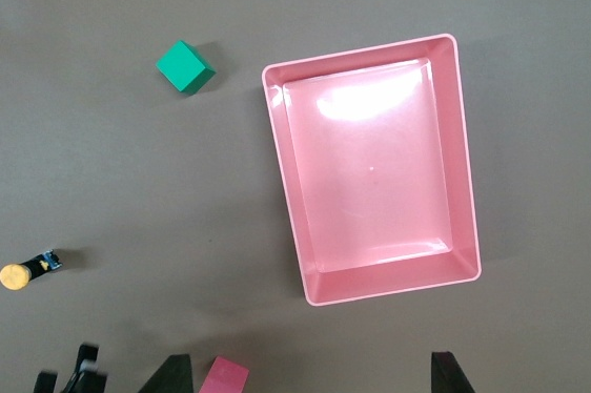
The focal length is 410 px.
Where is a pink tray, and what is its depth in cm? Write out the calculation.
Location: (368, 122)
Edge pixels: (357, 51), (398, 291)
Size in the image = √((398 − 357)² + (291 − 51)²) = 243 px
Physical size ≈ 32.2 cm
Depth = focal length × physical size ÷ size in the image = 410 × 32.2 ÷ 243 = 54.3 cm
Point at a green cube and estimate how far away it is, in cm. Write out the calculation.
Location: (183, 64)
Edge pixels: (171, 82), (199, 54)
Size in the image = √((199 − 171)² + (82 − 54)²) = 40 px
Physical size ≈ 5.4 cm
Depth = focal length × physical size ÷ size in the image = 410 × 5.4 ÷ 40 = 55.4 cm
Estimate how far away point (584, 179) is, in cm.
61.7
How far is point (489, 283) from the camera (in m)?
0.653
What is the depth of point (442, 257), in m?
0.626
